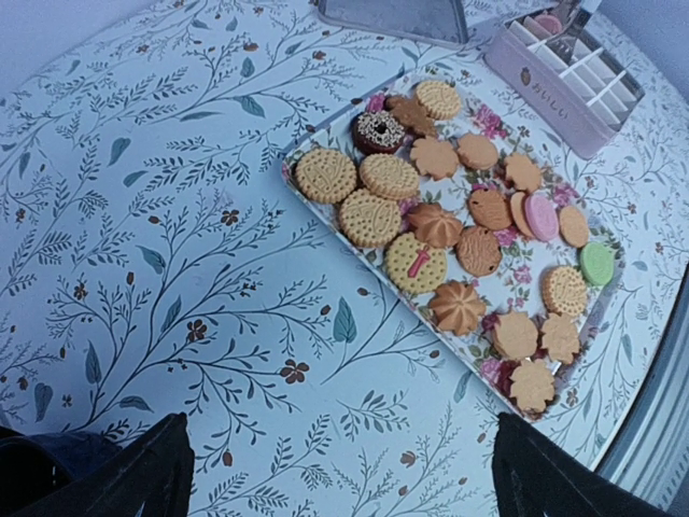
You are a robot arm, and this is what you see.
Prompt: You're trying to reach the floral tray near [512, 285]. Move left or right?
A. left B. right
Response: B

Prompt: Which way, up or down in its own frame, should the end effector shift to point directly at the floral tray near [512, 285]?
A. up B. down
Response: B

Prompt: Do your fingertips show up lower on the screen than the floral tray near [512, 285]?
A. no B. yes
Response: B

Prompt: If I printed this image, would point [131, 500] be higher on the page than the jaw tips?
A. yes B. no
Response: B

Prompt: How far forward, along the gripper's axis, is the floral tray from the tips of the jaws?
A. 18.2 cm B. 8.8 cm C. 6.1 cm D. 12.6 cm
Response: A

